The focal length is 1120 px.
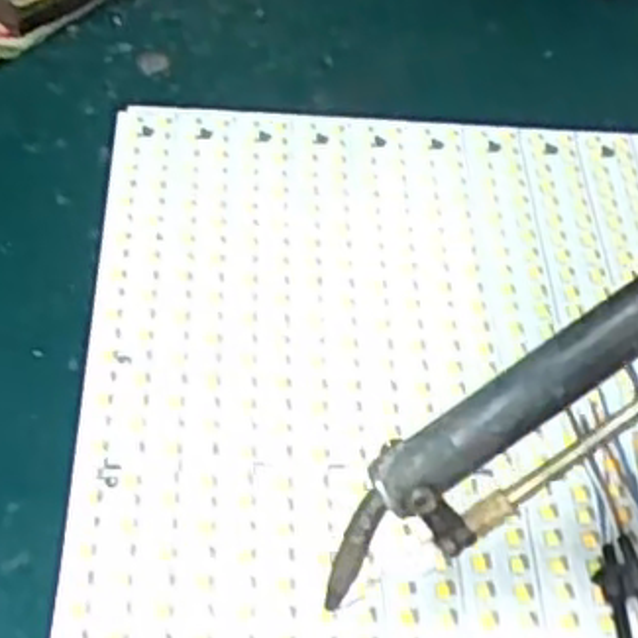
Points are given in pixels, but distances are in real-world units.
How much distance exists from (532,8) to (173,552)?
27.1cm

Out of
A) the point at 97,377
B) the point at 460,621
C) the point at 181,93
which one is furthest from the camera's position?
the point at 181,93

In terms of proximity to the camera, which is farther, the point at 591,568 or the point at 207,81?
the point at 207,81

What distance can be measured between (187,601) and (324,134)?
0.513 feet

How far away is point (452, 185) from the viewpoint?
338 mm

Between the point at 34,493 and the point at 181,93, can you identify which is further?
the point at 181,93

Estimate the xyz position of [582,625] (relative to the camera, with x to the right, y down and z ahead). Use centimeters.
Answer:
(5.9, 6.8, 25.7)

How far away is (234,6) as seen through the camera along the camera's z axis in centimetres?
41.4

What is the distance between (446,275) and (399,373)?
3.8 cm

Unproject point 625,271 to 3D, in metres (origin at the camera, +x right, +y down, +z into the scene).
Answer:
(0.088, -0.014, 0.326)

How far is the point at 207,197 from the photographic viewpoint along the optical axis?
326mm

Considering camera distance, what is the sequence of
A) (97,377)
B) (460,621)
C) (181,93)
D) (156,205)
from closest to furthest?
1. (460,621)
2. (97,377)
3. (156,205)
4. (181,93)

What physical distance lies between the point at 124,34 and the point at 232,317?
152 mm

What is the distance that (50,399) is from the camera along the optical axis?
1.004 feet

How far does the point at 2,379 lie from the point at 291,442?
0.088 m

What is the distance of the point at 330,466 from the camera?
0.907ft

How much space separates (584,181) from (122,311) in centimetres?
14.7

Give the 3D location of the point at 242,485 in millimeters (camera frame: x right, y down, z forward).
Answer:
(-18, 40, 270)

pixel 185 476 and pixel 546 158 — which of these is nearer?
pixel 185 476

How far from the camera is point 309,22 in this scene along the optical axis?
41.1 centimetres

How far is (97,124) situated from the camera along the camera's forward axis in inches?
14.63

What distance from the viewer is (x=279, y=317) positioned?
11.92 inches

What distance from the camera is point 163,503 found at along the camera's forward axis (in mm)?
265
